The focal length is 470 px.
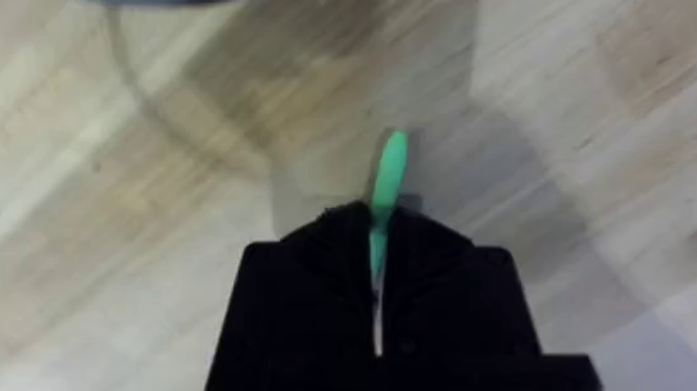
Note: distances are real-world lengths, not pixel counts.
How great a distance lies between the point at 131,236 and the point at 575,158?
0.658 feet

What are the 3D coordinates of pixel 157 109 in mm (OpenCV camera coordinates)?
(-78, -35, 197)

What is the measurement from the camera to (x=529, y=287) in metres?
0.223

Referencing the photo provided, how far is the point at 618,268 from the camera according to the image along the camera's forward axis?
0.217 m

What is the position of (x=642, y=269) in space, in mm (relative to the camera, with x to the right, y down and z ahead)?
(139, 35, 217)

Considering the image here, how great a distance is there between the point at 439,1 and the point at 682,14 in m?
0.094

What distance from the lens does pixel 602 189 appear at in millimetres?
201

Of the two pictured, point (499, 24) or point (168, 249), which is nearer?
point (499, 24)

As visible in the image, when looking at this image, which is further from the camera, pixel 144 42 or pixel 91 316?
pixel 91 316

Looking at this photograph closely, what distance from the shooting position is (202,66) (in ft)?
0.618

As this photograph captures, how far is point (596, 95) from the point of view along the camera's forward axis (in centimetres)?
18.6

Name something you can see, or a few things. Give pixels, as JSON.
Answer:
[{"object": "pen", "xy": [387, 199]}]

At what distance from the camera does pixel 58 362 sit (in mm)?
251

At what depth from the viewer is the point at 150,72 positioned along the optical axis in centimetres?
19.1

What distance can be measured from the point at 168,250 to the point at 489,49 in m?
0.167

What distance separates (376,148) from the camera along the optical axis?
199mm

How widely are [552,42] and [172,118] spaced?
156mm

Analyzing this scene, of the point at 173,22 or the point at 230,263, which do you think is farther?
the point at 230,263
